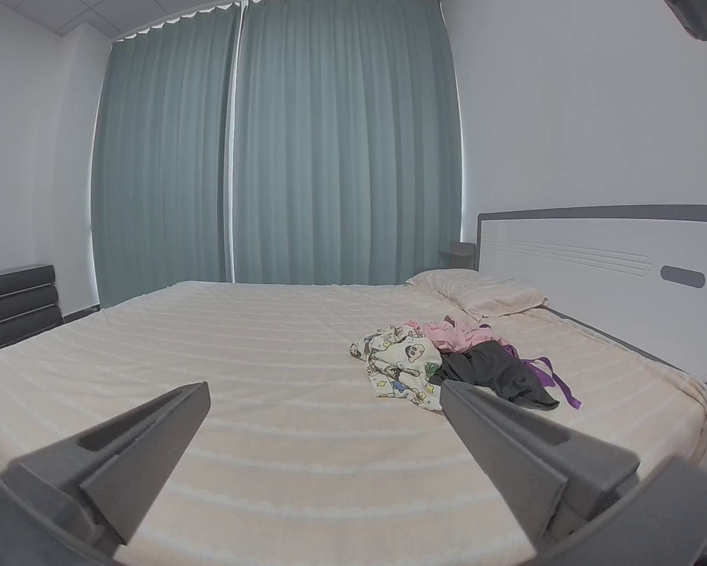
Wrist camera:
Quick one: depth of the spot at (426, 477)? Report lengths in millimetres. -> 323
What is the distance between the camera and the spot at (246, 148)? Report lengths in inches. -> 65.0
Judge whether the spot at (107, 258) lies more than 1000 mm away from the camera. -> Yes.
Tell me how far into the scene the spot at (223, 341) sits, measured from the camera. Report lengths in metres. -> 0.725
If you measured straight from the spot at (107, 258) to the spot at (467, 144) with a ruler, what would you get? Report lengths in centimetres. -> 330.5
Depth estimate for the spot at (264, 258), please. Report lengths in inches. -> 72.5
